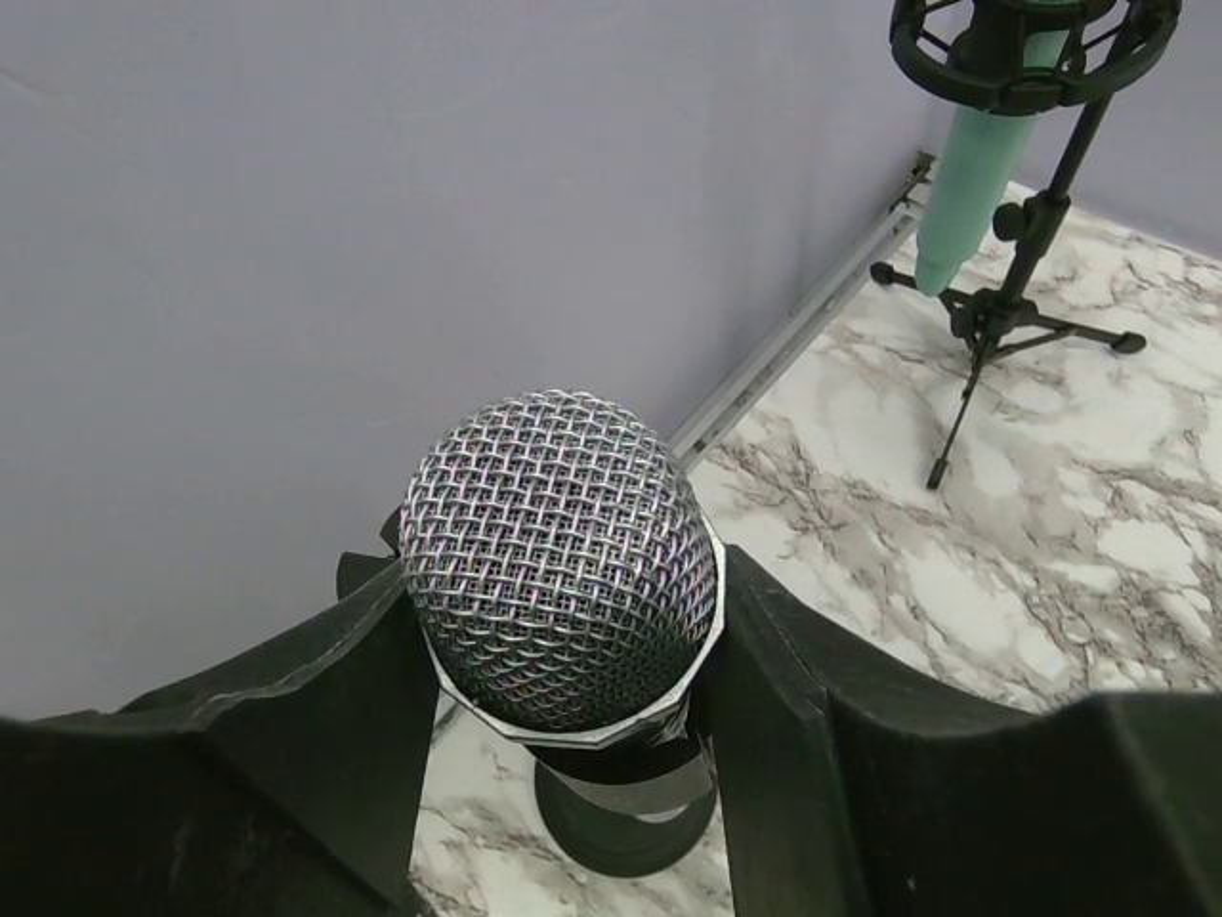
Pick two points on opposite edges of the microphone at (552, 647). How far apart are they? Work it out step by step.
Real size ≈ 4.7 cm
Opposite edges: (454, 697), (722, 563)
Apparent size = √((722 − 454)² + (697 − 563)²) = 300 px
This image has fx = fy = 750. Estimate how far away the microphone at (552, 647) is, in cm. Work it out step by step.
Depth = focal length × real size ÷ apparent size = 750 × 4.7 ÷ 300 = 11.8 cm
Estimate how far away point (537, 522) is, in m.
0.109
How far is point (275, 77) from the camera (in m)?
0.226
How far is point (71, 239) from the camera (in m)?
0.208
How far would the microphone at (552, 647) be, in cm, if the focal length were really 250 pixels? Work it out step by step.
Depth = focal length × real size ÷ apparent size = 250 × 4.7 ÷ 300 = 3.9 cm
